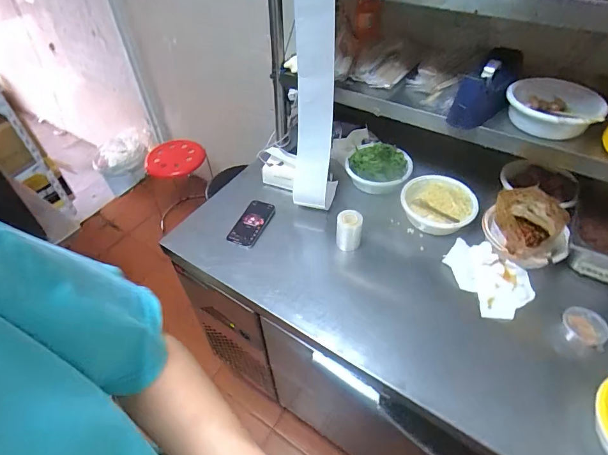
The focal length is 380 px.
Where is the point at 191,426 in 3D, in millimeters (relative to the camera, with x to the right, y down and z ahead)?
(-101, 179, 347)

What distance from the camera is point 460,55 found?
943mm

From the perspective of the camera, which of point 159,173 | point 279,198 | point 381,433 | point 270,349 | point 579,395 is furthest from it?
point 159,173

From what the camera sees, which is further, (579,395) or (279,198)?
(279,198)

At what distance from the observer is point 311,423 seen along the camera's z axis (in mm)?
1272

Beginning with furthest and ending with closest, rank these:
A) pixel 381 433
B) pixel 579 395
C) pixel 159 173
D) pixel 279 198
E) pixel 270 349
pixel 159 173, pixel 381 433, pixel 279 198, pixel 270 349, pixel 579 395

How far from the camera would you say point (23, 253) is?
0.822 ft

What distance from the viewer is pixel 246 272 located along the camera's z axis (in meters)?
0.87

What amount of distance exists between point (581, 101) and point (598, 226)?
0.28m

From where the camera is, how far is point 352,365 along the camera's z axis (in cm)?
70.9

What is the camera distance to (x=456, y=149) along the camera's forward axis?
3.238 feet

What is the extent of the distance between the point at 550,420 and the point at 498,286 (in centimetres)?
24.5

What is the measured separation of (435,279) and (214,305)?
0.56 metres

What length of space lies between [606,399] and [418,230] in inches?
17.38

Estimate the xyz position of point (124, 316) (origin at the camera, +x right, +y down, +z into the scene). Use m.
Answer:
(-0.158, 0.079, 0.335)

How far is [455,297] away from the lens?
0.82 meters

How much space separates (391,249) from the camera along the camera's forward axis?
0.93 meters

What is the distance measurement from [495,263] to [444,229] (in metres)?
0.12

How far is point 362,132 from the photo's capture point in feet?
3.46

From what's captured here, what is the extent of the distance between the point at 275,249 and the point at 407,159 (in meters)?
0.43

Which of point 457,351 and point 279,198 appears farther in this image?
point 279,198

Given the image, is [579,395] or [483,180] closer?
[579,395]

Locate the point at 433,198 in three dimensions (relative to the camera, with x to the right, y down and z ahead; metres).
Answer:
(0.320, -0.073, 0.944)
